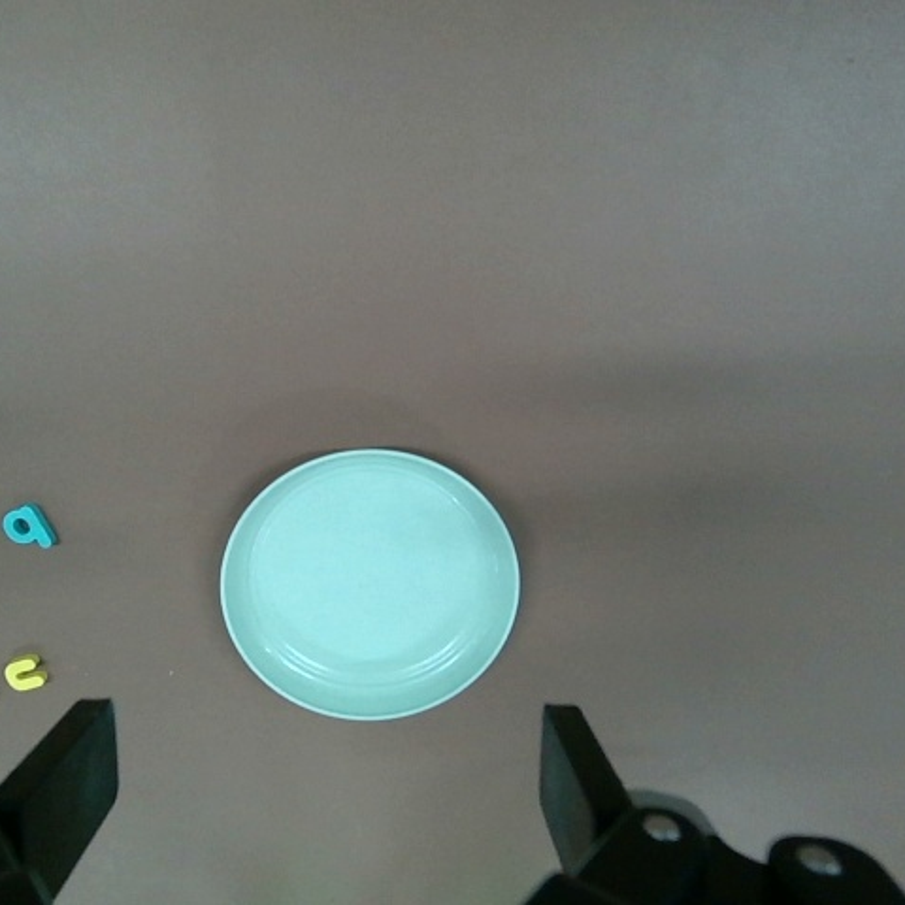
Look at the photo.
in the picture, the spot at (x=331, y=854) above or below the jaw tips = below
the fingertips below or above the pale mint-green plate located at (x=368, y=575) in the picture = below
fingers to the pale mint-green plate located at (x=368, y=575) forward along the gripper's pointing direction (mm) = 333
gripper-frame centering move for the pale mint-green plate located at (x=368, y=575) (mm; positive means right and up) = (4, -62)
